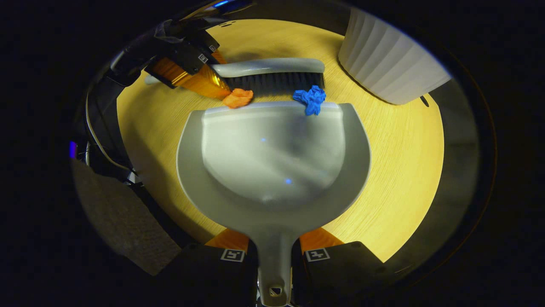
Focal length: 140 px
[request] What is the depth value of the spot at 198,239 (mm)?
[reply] 154
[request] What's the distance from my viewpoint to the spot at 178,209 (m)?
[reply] 0.164
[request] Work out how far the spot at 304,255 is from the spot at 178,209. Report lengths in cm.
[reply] 20.1
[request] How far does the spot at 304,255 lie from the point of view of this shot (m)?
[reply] 0.064
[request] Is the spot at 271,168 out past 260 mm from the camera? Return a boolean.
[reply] False
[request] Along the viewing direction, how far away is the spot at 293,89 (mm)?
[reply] 174
